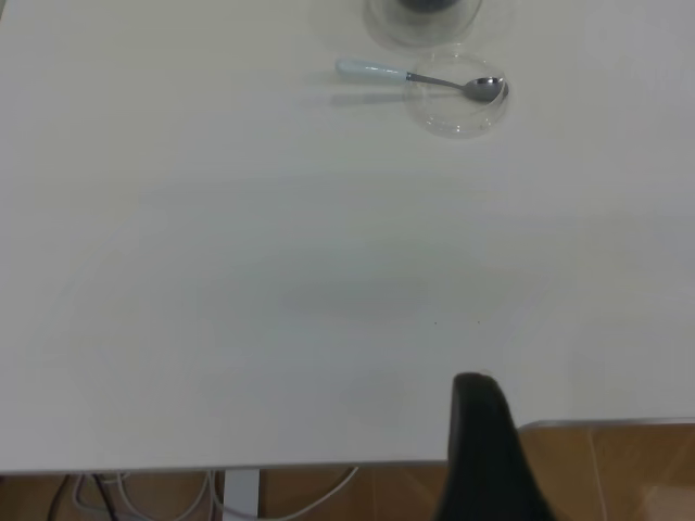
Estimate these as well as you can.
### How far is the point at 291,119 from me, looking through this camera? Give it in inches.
It's roughly 22.6 in from the lens.

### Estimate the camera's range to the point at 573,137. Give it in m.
Around 0.563 m.

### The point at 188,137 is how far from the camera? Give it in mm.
It's roughly 567 mm from the lens.

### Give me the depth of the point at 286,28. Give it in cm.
Depth: 61.6 cm.

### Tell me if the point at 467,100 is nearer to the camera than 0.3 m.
Nope

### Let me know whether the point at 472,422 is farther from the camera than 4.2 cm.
Yep

